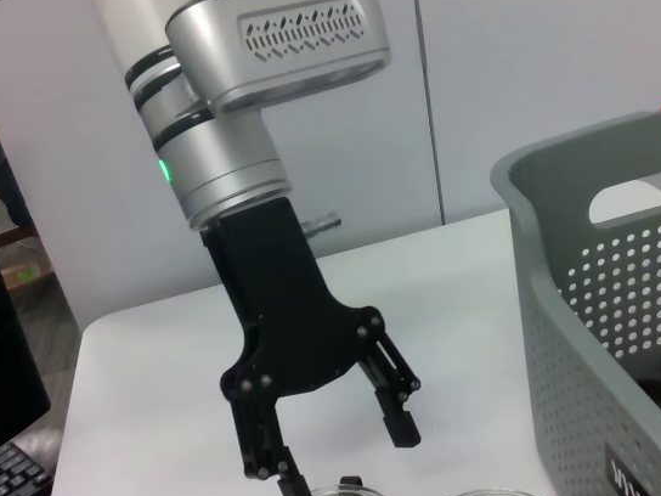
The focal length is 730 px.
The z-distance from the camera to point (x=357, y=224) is 0.75 m.
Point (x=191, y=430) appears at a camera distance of 0.54 m.
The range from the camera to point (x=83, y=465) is 0.53 m.
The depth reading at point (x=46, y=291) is 2.34 m.
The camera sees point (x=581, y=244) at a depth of 0.44 m.
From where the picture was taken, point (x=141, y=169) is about 0.69 m away.
